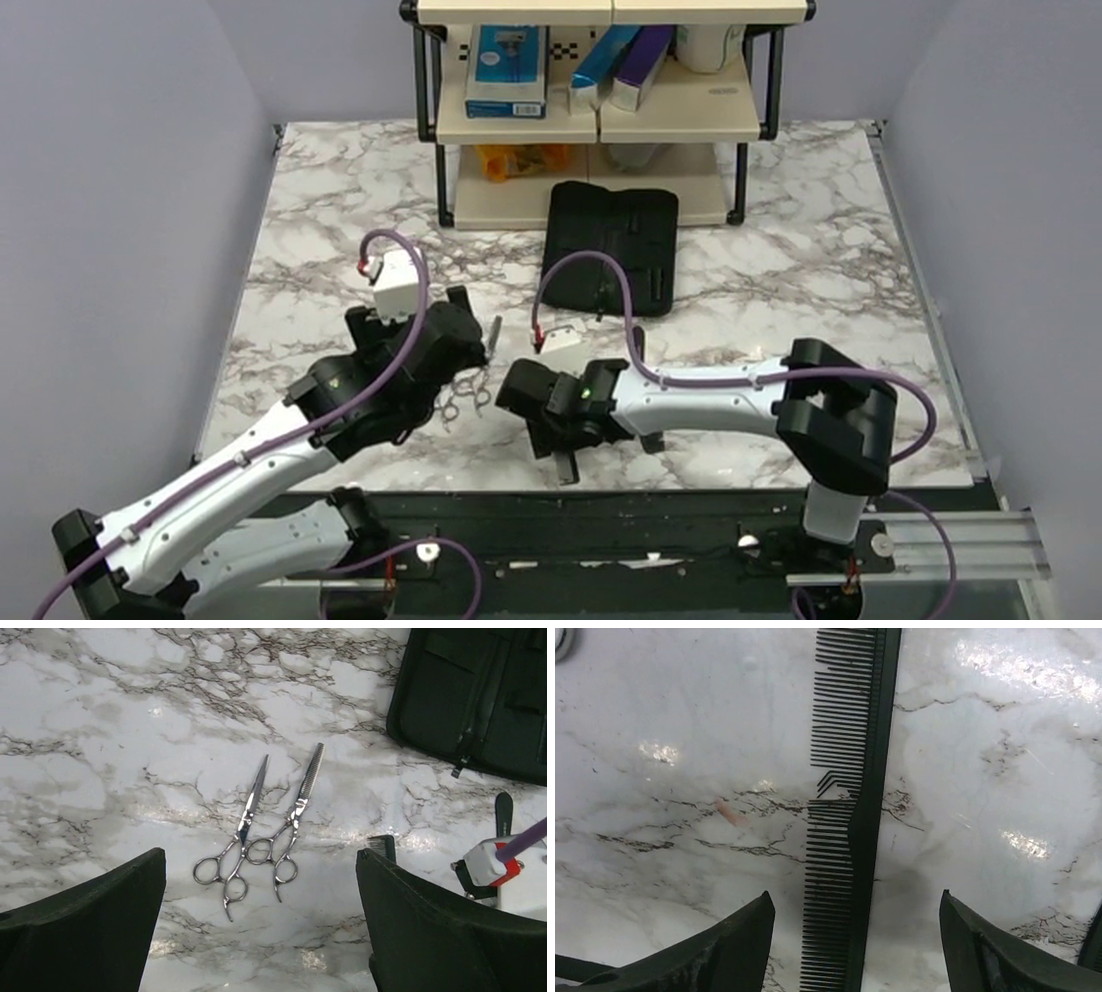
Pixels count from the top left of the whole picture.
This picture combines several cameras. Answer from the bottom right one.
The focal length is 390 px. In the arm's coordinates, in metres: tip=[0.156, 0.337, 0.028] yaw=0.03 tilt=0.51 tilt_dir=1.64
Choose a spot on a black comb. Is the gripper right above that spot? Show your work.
Black comb: at (851, 816)
Spot straight below the gripper: (858, 890)
Gap right in the picture ≈ -0.001 m
Gap up in the picture ≈ 0.033 m
Picture right, in the arm's axes = (cos(yaw), sin(yaw)) = (cos(0.03), sin(0.03)) = (1.000, 0.030)
Picture up, in the arm's axes = (-sin(yaw), cos(yaw)) = (-0.030, 1.000)
Move = gap right · picture right + gap up · picture up = -0.001 · (1.000, 0.030) + 0.033 · (-0.030, 1.000) = (-0.002, 0.033) m
New position = tip + move = (0.156, 0.337) + (-0.002, 0.033) = (0.154, 0.370) m
Length of the move = √((-0.002)² + 0.033²) = 0.033 m
Lined up (within 0.02 m)? 0.033 ≥ 0.02, so no
